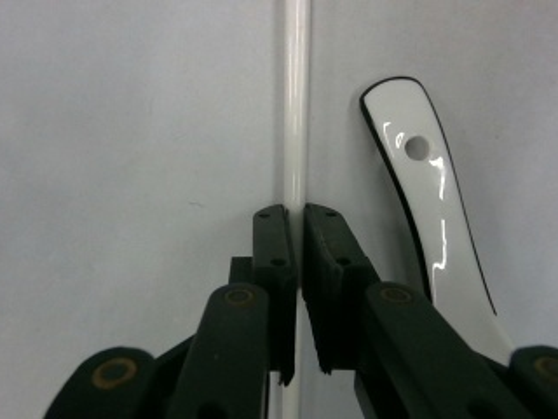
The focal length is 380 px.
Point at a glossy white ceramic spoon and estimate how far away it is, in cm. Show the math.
Location: (400, 116)
Opposite edges: (413, 233), (464, 215)
Size in pixels = sqrt((464 - 413)^2 + (233 - 215)^2) = 54 px
Actual size: about 1.5 cm
Depth = focal length * actual size / size in pixels = 380 * 1.5 / 54 = 10.6 cm
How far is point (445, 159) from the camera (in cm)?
9.7
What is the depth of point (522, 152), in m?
0.11
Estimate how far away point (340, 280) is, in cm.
7.1
